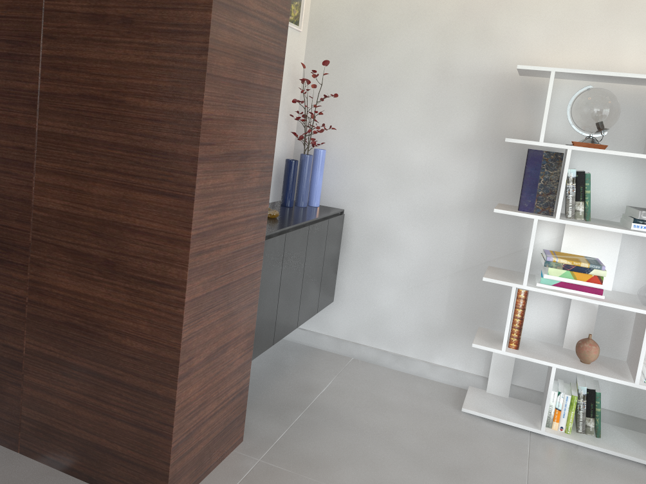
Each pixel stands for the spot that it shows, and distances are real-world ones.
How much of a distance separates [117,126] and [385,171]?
1796mm

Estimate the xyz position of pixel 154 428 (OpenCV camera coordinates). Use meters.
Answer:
(-0.59, 0.65, 2.05)

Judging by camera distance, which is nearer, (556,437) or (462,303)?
(556,437)

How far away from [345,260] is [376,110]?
94cm

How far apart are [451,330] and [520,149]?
111cm

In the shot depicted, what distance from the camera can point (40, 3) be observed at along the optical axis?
6.42ft

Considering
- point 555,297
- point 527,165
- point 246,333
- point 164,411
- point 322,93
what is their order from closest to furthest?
point 164,411 → point 246,333 → point 527,165 → point 555,297 → point 322,93

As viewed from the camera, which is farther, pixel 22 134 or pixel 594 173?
pixel 594 173

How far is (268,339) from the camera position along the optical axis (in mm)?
2737

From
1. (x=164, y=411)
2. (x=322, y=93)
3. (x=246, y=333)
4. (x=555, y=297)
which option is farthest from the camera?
(x=322, y=93)

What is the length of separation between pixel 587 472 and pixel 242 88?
2.30m

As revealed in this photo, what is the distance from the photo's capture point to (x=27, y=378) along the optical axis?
224 cm

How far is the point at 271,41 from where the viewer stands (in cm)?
211

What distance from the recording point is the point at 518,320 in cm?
298

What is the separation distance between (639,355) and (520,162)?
1.10 metres

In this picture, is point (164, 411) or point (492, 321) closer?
point (164, 411)

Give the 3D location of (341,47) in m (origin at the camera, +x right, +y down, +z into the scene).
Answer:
(0.11, -1.17, 3.33)

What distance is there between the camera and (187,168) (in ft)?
6.03

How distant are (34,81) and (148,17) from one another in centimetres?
54

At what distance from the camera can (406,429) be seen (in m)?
2.87

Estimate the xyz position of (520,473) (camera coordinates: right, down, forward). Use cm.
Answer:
(87, 102, 262)

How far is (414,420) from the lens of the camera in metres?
2.96

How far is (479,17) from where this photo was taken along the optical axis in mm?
3025
